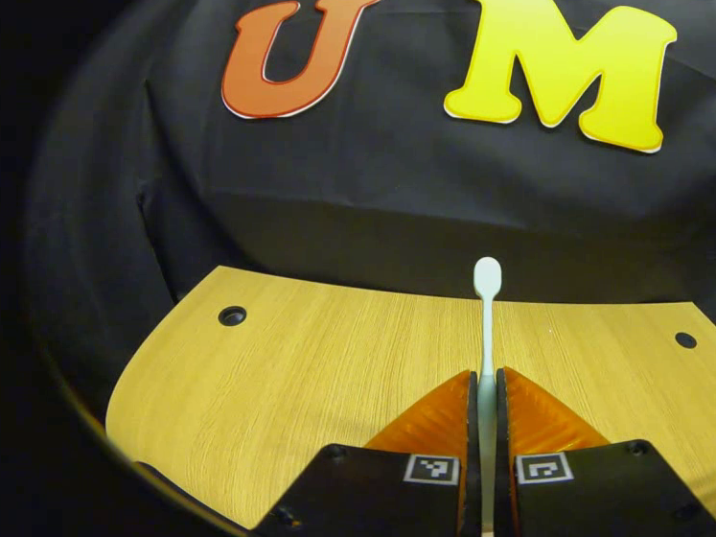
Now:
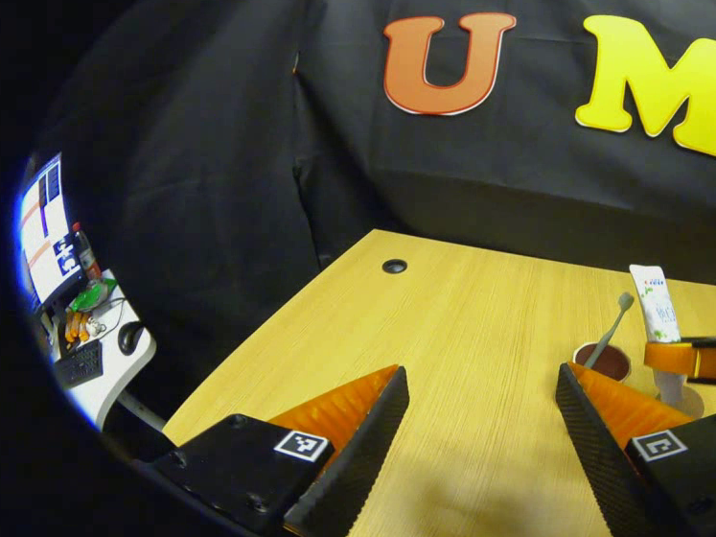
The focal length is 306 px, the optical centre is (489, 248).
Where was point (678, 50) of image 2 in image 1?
[589, 19]
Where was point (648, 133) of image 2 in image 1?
[544, 123]
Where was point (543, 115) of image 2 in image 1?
[403, 107]
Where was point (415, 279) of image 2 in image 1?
[255, 331]
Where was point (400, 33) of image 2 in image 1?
[250, 23]
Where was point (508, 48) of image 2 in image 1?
[366, 27]
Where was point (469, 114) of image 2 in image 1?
[309, 113]
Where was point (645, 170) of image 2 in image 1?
[541, 173]
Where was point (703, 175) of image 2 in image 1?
[619, 176]
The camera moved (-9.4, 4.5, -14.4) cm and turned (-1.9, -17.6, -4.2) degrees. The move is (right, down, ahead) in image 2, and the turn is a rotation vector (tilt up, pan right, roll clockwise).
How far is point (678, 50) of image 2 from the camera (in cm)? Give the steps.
Same point in image 1: (589, 19)
Lens distortion: too large to triangulate
Estimated depth ≈ 40.3 cm
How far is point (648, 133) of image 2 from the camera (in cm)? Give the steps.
Same point in image 1: (544, 123)
Lens distortion: too large to triangulate
Estimated depth ≈ 50.2 cm
